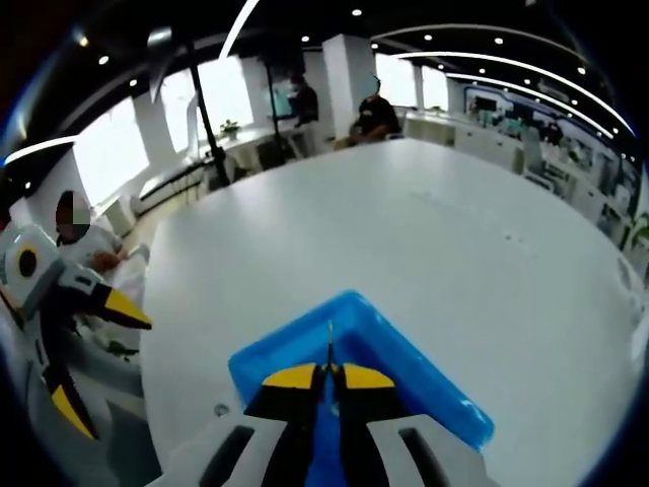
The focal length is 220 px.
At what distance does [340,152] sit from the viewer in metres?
0.75

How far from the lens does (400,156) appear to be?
65.6 cm

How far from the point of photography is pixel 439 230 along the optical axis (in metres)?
0.32

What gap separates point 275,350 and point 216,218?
1.320ft

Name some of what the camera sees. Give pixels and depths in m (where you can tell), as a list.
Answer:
- thin tweezers (331, 340)
- container (407, 370): 0.142 m

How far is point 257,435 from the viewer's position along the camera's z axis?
1.71 inches

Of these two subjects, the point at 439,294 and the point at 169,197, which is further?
the point at 169,197

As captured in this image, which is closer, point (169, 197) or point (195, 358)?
point (195, 358)

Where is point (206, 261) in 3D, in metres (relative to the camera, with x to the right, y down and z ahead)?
(-0.209, 0.001, 0.332)

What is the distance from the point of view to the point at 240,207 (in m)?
0.47

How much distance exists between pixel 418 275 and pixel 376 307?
0.243ft

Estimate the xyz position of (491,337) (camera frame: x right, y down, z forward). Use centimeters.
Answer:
(17.9, 8.3, 17.2)

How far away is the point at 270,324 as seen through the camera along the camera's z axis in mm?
228

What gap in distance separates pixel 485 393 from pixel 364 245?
252mm

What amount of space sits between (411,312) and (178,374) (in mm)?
275

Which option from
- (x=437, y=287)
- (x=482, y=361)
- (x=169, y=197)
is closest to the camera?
(x=482, y=361)

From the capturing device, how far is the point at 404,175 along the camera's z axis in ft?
1.70

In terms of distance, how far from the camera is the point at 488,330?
0.18 metres
